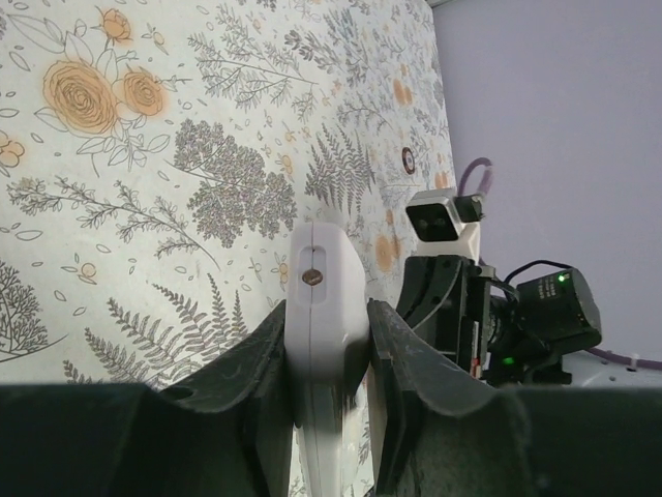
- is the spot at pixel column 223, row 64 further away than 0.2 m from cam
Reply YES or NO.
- YES
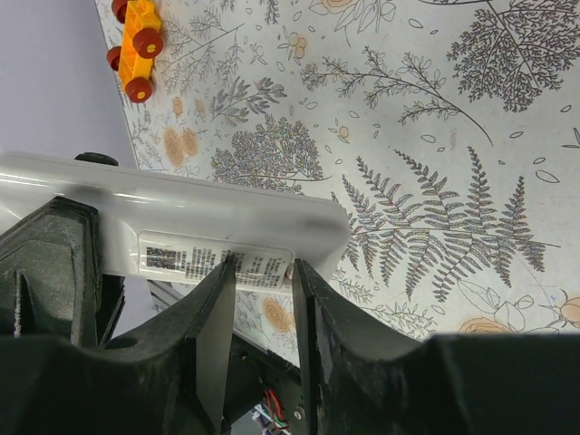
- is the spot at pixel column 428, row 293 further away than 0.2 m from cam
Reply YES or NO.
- YES
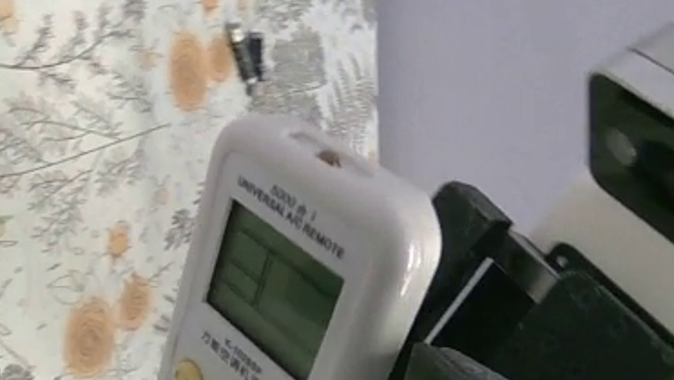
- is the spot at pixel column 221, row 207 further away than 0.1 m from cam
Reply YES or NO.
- YES
